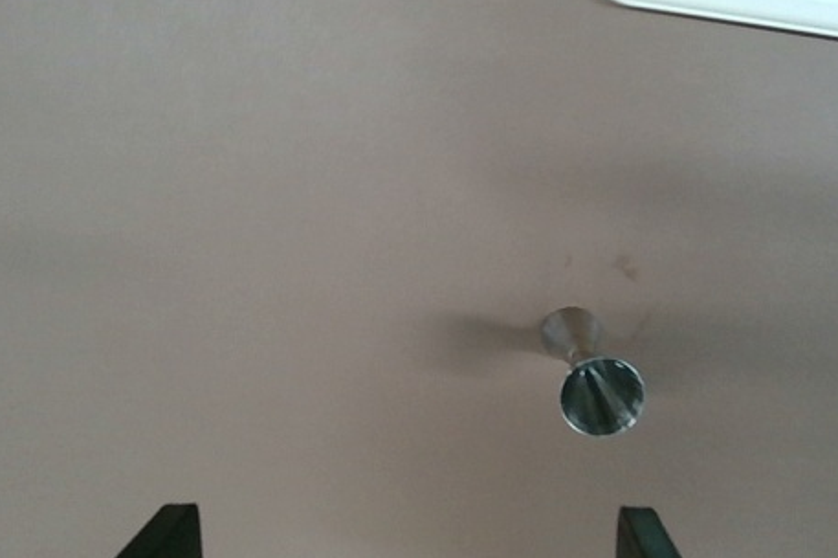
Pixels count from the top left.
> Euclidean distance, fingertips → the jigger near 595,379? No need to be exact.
approx. 25 centimeters
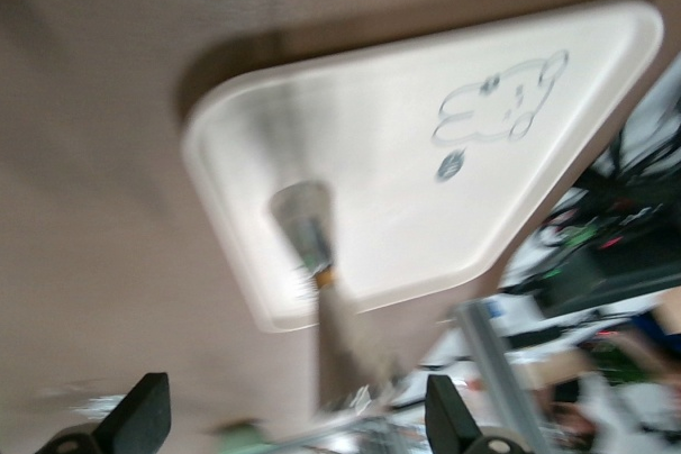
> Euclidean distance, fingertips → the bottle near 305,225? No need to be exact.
approx. 10 centimeters
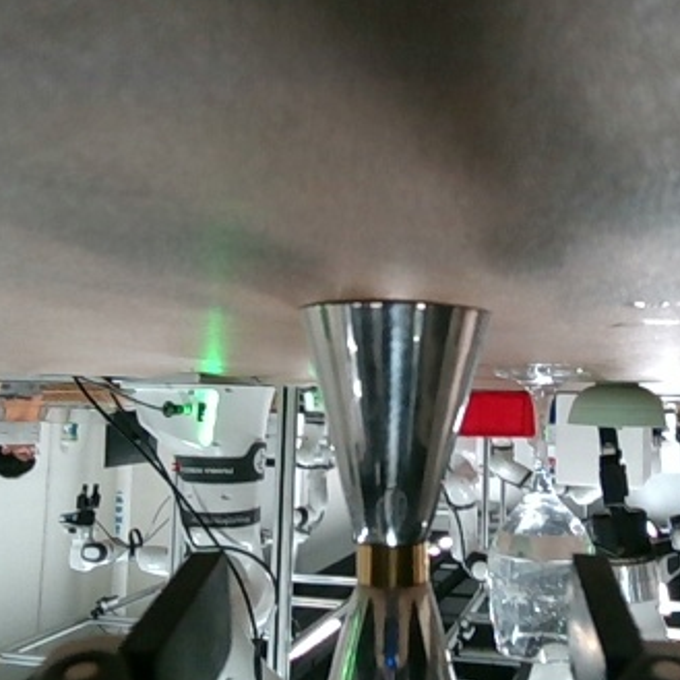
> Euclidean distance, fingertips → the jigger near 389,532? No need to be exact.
approx. 2 centimeters
